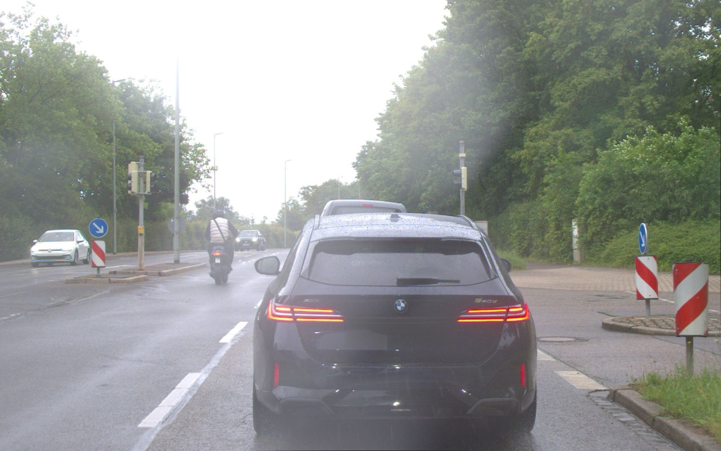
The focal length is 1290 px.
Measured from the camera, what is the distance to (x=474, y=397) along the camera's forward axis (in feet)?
24.7

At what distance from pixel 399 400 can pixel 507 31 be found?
168ft

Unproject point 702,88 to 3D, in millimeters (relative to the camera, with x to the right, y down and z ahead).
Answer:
(12666, -4842, 47362)

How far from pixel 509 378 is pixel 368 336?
86 cm

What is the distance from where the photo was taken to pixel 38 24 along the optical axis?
73540 mm

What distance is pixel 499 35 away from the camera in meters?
58.6

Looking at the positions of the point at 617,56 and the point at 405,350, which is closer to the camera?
the point at 405,350

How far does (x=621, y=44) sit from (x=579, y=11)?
1978 mm

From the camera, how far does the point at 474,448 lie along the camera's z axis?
7.51 meters

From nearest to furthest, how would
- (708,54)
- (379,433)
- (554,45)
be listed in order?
1. (379,433)
2. (708,54)
3. (554,45)

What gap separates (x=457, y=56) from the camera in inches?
2285

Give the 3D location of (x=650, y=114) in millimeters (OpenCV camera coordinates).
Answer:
(10668, -3841, 46843)

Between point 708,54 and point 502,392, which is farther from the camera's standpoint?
point 708,54

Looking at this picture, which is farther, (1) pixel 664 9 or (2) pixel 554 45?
(2) pixel 554 45

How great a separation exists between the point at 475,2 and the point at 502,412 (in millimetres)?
50341

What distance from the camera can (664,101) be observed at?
44.5 metres

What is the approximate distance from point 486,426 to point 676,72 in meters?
43.2

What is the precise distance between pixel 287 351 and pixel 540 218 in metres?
41.4

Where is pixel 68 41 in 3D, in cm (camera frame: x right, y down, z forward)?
(-1603, -984, 7126)

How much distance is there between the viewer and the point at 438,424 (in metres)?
7.54

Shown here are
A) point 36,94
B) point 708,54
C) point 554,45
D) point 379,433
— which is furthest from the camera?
point 36,94

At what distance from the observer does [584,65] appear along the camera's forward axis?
156ft

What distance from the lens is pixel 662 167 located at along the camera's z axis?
37.9 meters
